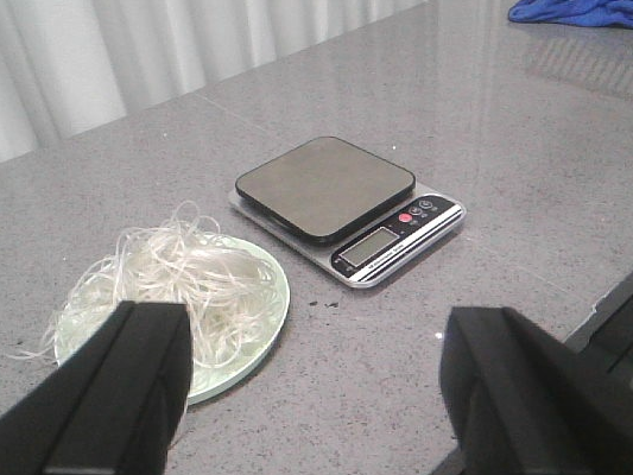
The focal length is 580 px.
Input: Guess how far the spot at pixel (78, 107) is from the lens.
Output: 78.6cm
Input: Along the viewing direction, how far away is the spot at pixel (365, 407)?
Output: 40.0cm
Input: So is the spot at pixel (229, 435) further from the camera than 62cm, would you say?
Output: No
Input: Is the spot at pixel (456, 290) nearer than 23cm to the camera or not?
Output: No
Input: Is the spot at pixel (144, 127) nearer the camera than the spot at pixel (441, 334) is?
Output: No
